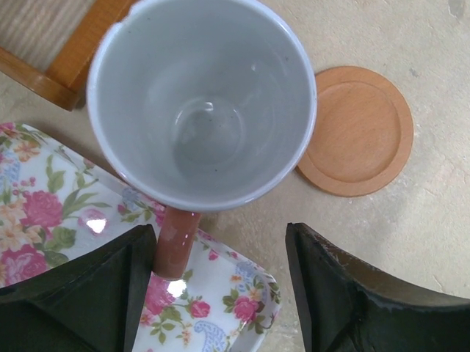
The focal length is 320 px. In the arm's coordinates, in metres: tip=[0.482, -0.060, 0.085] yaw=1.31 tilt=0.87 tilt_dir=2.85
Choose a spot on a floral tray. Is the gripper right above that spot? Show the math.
Floral tray: pixel (33, 207)
Going straight down, the gripper lands at: (222, 219)
Error right in the image ≈ -0.122 m
Error up in the image ≈ 0.008 m
Image right, in the arm's axes = (cos(yaw), sin(yaw)) = (cos(1.31), sin(1.31)) = (0.258, 0.966)
Image up, in the arm's axes = (-sin(yaw), cos(yaw)) = (-0.966, 0.258)
Move = error right × image right + error up × image up = -0.122 × (0.258, 0.966) + 0.008 × (-0.966, 0.258) = (-0.039, -0.116) m
New position = tip + move = (0.482, -0.060) + (-0.039, -0.116) = (0.443, -0.176) m
Length of the move = √((-0.039)² + (-0.116)²) = 0.122 m
Lined up (within 0.02 m)? 0.122 ≥ 0.02, so no
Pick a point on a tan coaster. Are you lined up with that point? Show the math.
Tan coaster: pixel (355, 157)
Going straight down, the gripper lands at: (222, 219)
Error right in the image ≈ 0.091 m
Error up in the image ≈ 0.043 m
Image right, in the arm's axes = (cos(yaw), sin(yaw)) = (cos(1.31), sin(1.31)) = (0.258, 0.966)
Image up, in the arm's axes = (-sin(yaw), cos(yaw)) = (-0.966, 0.258)
Move = error right × image right + error up × image up = 0.091 × (0.258, 0.966) + 0.043 × (-0.966, 0.258) = (-0.018, 0.099) m
New position = tip + move = (0.482, -0.060) + (-0.018, 0.099) = (0.464, 0.039) m
Length of the move = √((-0.018)² + 0.099²) = 0.101 m
Lined up (within 0.02 m)? 0.101 ≥ 0.02, so no
